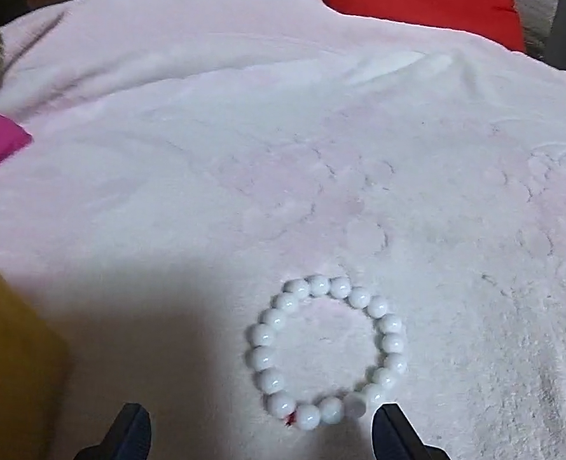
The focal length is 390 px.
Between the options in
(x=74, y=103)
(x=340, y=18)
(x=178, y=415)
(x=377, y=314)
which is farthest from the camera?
(x=340, y=18)

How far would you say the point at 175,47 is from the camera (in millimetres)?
375

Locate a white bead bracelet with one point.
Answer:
[326, 358]

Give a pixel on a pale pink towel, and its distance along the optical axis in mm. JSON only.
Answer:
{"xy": [386, 178], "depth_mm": 219}

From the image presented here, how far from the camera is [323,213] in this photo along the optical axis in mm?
198

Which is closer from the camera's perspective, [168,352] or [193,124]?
[168,352]

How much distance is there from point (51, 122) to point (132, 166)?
0.175 m

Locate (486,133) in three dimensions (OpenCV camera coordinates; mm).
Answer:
(155, -81, 268)

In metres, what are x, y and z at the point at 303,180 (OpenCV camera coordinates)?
(0.011, -0.028, 0.218)

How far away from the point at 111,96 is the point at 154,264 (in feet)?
0.841

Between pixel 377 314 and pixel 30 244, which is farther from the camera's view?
pixel 30 244

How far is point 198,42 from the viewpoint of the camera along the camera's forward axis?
37.8cm

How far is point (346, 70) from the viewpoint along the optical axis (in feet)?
1.172

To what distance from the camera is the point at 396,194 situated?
21.0 centimetres

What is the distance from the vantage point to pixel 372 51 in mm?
397

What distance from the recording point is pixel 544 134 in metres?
0.282

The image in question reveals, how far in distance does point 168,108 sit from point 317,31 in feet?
0.677

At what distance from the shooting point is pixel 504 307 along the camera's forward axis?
0.520 feet
